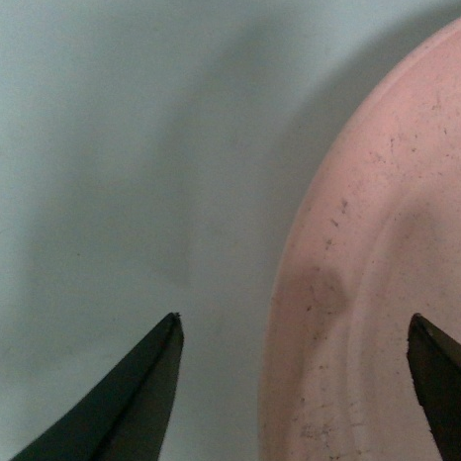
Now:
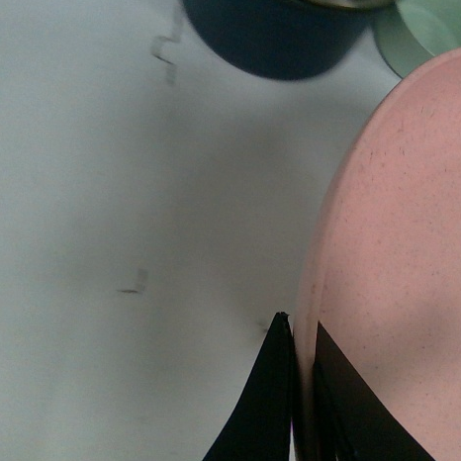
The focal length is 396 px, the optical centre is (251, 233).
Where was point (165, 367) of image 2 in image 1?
out of view
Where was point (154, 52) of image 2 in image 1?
out of view
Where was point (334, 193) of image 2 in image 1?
moved
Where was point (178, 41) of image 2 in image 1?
out of view
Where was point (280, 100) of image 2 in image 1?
out of view
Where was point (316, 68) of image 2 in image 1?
out of view
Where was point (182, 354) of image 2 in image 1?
out of view
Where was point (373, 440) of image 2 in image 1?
on the gripper
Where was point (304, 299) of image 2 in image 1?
moved
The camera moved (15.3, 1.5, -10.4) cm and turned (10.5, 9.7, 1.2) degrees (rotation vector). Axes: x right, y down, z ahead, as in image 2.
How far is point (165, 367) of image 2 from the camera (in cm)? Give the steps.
Same point in image 1: out of view, so can't triangulate
Depth ≈ 23.5 cm
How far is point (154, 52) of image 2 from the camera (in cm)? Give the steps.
Same point in image 1: out of view, so can't triangulate
Depth ≈ 29.8 cm
